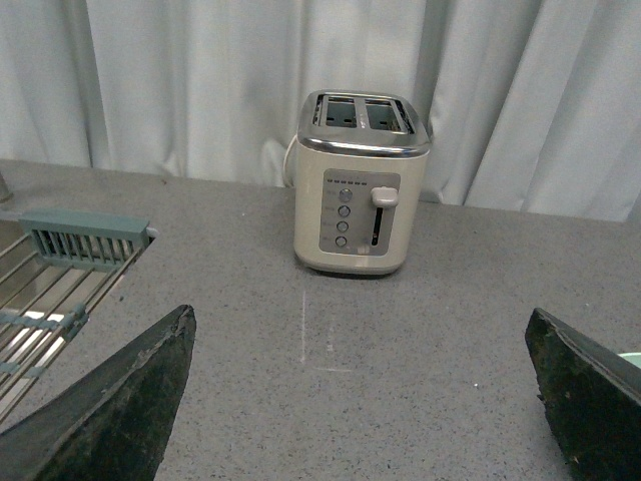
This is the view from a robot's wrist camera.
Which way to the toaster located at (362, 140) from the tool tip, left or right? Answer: Right.
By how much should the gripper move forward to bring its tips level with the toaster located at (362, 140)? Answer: 0.348m.
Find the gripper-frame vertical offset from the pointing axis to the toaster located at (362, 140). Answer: Down 0.049m.
